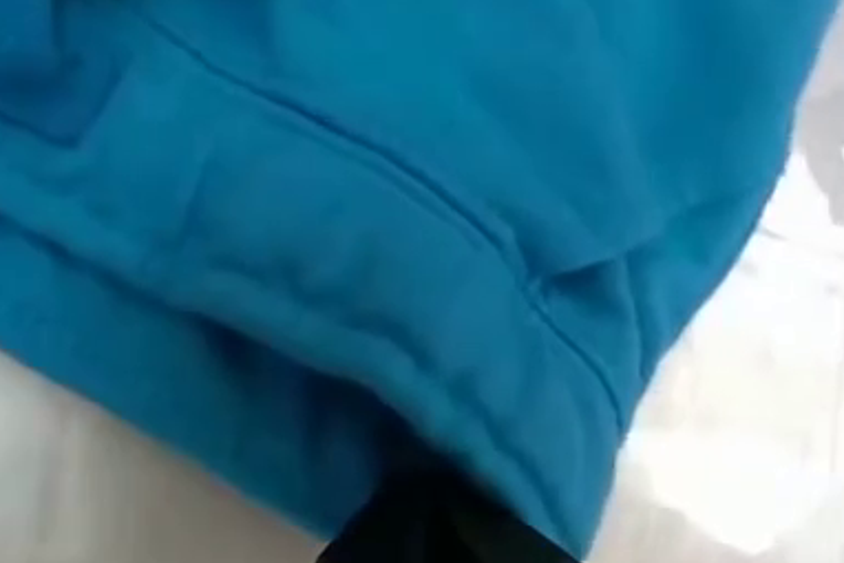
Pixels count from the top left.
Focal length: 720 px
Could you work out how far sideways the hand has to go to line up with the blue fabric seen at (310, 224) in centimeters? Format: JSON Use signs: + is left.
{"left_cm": 1.8}

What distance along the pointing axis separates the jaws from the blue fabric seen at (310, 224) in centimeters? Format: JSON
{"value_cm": 1.7}

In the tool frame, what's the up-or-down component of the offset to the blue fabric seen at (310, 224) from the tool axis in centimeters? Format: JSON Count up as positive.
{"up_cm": 4.0}

